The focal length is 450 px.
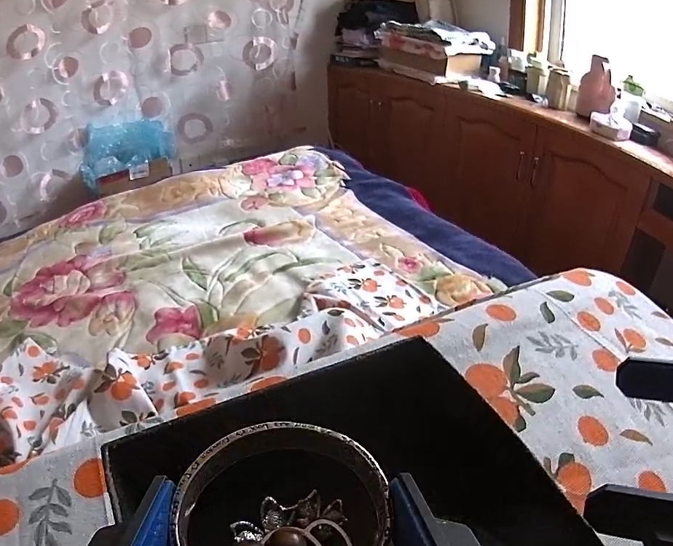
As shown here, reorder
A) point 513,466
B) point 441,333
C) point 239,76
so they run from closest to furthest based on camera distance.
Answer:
point 513,466 < point 441,333 < point 239,76

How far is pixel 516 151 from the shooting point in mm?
1343

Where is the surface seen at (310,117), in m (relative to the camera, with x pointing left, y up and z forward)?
(0.107, 0.761, 2.089)

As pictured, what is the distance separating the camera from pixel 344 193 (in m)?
1.172

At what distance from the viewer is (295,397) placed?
5.93 inches

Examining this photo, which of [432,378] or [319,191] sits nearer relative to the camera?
[432,378]

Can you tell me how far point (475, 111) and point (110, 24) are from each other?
1.396 metres

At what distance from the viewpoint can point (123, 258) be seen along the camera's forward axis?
2.931 feet

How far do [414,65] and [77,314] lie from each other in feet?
4.866

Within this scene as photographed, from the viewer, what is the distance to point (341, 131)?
213.0 centimetres

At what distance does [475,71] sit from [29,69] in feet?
5.540

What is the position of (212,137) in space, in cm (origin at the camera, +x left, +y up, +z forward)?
(52.3, 61.8, 186.9)

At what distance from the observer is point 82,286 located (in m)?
0.804

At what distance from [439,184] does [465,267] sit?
90.6 centimetres

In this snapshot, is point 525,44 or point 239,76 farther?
point 239,76

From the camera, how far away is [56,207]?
1.613m

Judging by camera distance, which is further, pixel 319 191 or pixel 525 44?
pixel 525 44

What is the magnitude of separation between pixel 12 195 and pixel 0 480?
1799 mm

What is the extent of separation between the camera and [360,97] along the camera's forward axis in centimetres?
192.8

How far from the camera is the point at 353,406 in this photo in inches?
6.43

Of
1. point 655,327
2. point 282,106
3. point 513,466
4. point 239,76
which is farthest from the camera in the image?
point 282,106

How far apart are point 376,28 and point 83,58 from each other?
1197 millimetres

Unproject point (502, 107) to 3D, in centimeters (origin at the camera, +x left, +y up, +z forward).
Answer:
(-54.6, 56.2, 133.5)
